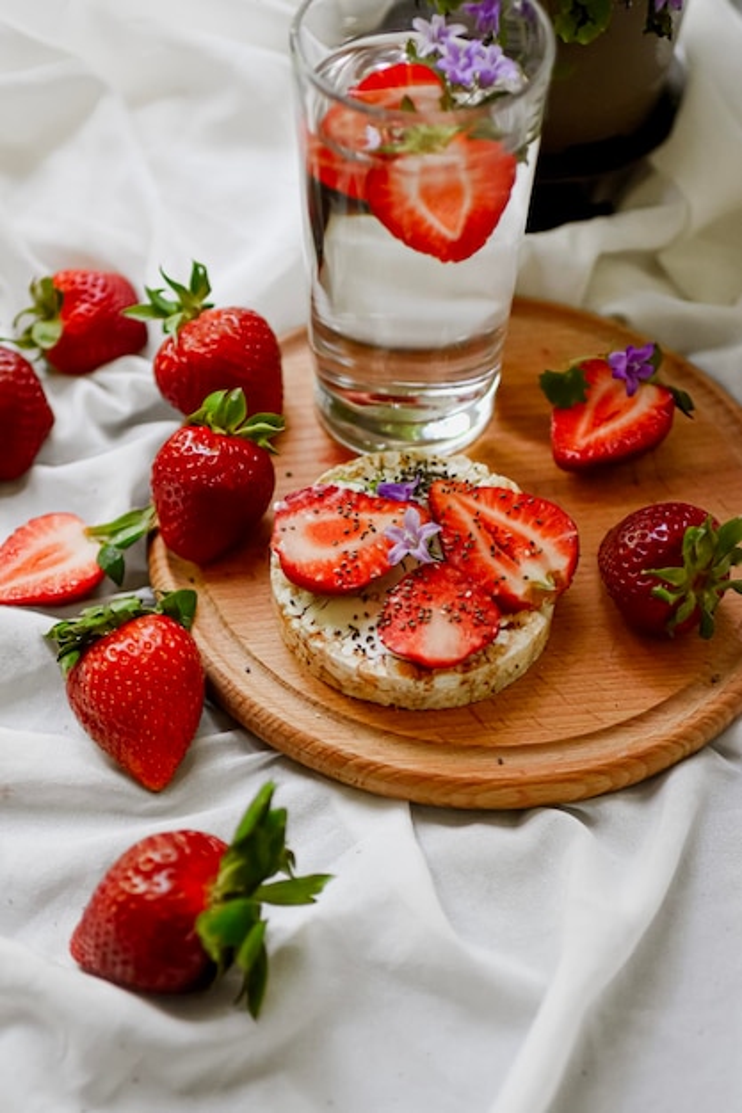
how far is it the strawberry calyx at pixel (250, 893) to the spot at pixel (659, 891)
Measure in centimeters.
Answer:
approx. 10.4 centimeters
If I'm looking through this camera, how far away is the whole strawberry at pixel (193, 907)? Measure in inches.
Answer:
approx. 20.7 inches
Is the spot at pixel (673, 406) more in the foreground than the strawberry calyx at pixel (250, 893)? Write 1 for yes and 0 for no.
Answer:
0
